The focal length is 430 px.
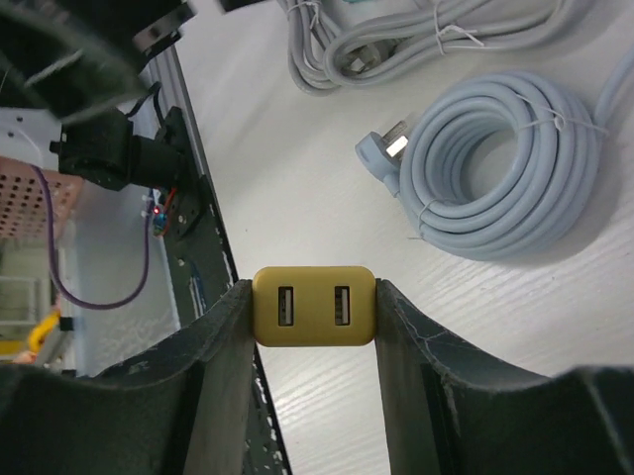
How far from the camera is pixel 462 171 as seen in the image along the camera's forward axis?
0.28 metres

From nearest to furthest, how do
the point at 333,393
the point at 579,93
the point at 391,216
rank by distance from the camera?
1. the point at 333,393
2. the point at 579,93
3. the point at 391,216

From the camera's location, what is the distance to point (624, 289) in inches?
8.12

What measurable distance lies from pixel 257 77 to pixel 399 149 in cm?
23.8

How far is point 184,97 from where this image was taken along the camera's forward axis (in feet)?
1.98

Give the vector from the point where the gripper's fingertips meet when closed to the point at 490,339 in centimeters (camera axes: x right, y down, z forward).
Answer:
(10.3, 4.3, 10.0)

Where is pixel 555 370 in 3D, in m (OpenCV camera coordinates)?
(0.125, 0.070, 0.223)

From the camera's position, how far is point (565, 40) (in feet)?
0.79

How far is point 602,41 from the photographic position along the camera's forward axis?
228 millimetres

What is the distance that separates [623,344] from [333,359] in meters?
0.19

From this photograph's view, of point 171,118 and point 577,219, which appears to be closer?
point 577,219

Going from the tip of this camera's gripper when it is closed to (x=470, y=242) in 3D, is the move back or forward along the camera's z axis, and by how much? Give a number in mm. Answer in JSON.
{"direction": "forward", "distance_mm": 75}

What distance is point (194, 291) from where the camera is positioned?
498 mm

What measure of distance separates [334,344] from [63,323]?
35.41 inches

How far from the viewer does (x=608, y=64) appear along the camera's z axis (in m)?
0.22

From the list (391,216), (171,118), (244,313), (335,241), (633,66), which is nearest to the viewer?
(244,313)

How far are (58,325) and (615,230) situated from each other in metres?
0.91

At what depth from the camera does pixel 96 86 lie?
0.596 feet

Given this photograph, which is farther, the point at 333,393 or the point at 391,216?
the point at 391,216

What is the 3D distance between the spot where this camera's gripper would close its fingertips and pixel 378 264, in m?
0.17

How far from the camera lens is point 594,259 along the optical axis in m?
0.22

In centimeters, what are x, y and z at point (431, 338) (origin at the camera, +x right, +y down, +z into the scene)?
(2.5, 2.2, 9.4)

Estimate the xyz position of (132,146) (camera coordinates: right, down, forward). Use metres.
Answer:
(-0.219, -0.108, 0.509)

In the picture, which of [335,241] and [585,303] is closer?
[585,303]

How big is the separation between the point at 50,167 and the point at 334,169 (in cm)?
31.3

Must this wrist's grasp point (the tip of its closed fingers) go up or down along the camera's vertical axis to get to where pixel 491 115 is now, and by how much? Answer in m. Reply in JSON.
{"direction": "up", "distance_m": 0.084}

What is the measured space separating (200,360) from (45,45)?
17.2cm
